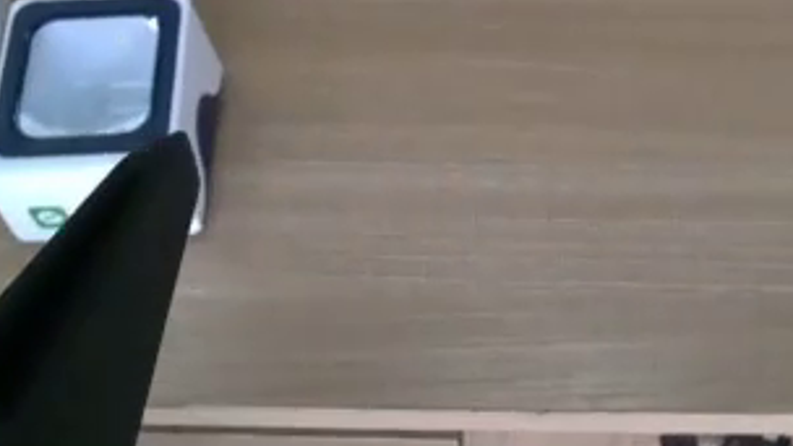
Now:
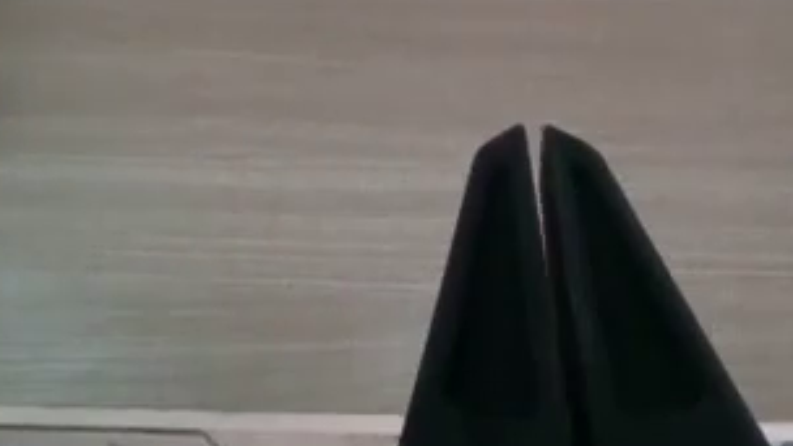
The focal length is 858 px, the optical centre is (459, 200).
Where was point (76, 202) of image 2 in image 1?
[351, 207]
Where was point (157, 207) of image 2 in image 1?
[432, 212]
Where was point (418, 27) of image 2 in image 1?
[656, 33]
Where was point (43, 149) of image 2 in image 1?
[309, 157]
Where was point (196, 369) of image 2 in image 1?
[500, 370]
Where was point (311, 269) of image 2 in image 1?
[595, 272]
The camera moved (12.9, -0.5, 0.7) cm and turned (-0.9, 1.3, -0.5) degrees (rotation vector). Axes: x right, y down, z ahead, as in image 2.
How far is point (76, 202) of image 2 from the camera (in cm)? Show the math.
Match in image 1: (351, 207)
Lens distortion: small
With the camera's turn undone = (351, 207) rotated by (0.9, -1.3, 0.5) degrees = (331, 192)
Shift in x = 331 - 76 = 255 px
Pixels from centre = 331 - 459 = -128 px
Depth = (focal length × move right - pixels from centre × move ahead) / shift = (858 × 12.9 - (-128) × 0.7) / 255 = (11068.2 - (-89.6)) / 255 = 11157.8 / 255 = 43.8 cm
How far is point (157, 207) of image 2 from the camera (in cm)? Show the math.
Match in image 1: (432, 212)
Lens distortion: small
With the camera's turn undone = (432, 212) rotated by (0.9, -1.3, 0.5) degrees = (412, 198)
Shift in x = 412 - 157 = 255 px
Pixels from centre = 412 - 459 = -47 px
Depth = (focal length × move right - pixels from centre × move ahead) / shift = (858 × 12.9 - (-47) × 0.7) / 255 = (11068.2 - (-32.9)) / 255 = 11101.1 / 255 = 43.5 cm
